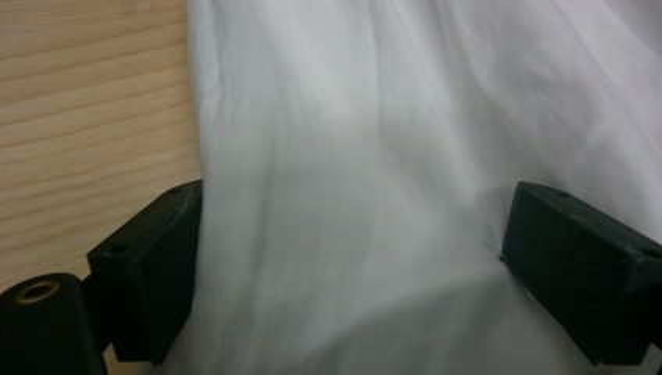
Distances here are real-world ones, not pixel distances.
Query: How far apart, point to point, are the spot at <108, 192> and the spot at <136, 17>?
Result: 7.6 centimetres
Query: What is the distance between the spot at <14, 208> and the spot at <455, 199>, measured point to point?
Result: 13.9 centimetres
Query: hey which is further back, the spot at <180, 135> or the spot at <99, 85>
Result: the spot at <99, 85>
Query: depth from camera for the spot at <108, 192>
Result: 11.1 centimetres
